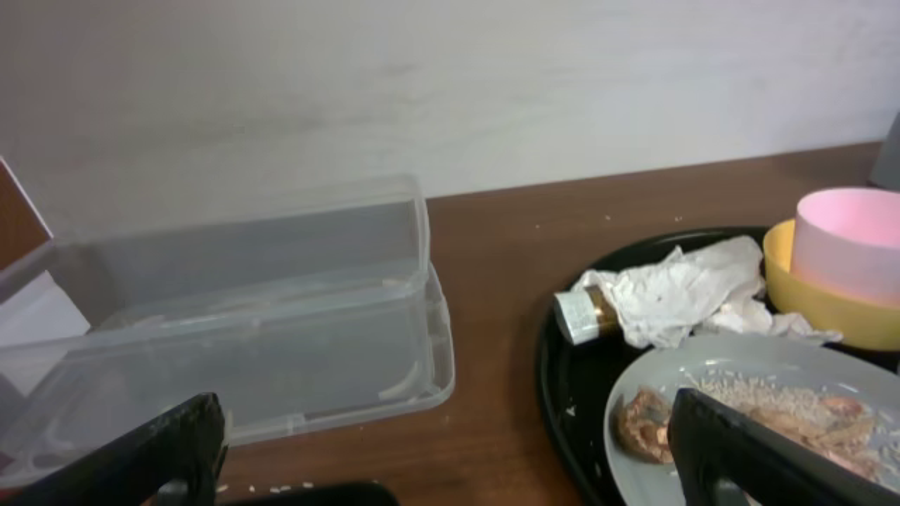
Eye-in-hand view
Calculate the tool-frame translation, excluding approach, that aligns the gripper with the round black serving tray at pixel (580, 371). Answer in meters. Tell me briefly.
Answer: Move the gripper 0.091 m right and 0.144 m down.
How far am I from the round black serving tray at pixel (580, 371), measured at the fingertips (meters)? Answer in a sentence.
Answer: The gap between the jaw tips and the round black serving tray is about 0.250 m.
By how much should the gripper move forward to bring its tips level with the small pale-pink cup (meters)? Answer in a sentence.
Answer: To be level with the small pale-pink cup, the gripper must still advance 0.181 m.
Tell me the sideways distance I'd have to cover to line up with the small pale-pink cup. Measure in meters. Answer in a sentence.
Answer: In the left-right direction, the small pale-pink cup is displaced from the claw by 0.245 m right.
